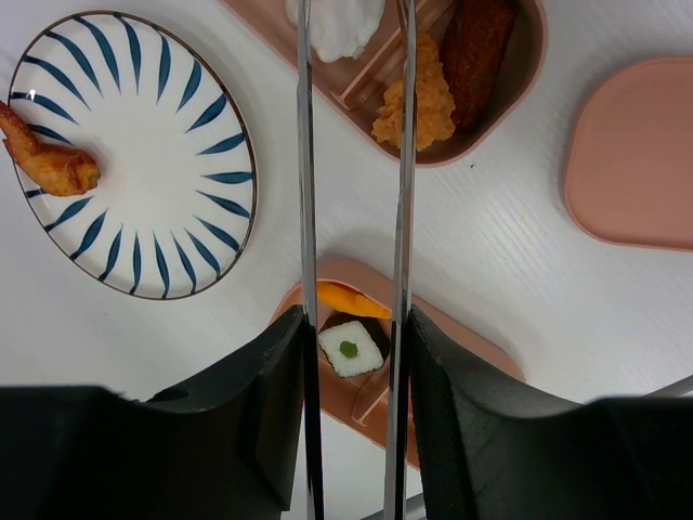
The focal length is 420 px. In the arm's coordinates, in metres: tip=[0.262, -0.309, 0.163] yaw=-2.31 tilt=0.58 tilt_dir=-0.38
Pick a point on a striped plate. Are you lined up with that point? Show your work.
Striped plate: pixel (106, 83)
Spot straight below the gripper: (405, 221)
Error right in the picture ≈ -0.210 m
Error up in the picture ≈ 0.090 m
Picture right, in the arm's axes = (cos(yaw), sin(yaw)) = (cos(-2.31), sin(-2.31)) = (-0.674, -0.739)
Picture up, in the arm's axes = (-sin(yaw), cos(yaw)) = (0.739, -0.674)
Move = error right × picture right + error up × picture up = -0.210 × (-0.674, -0.739) + 0.090 × (0.739, -0.674) = (0.208, 0.095) m
Goal = tip + move = (0.262, -0.309) + (0.208, 0.095) = (0.470, -0.214) m
Distance to move = √(0.208² + 0.095²) = 0.229 m
Lined up (within 0.02 m)? 0.229 ≥ 0.02, so no
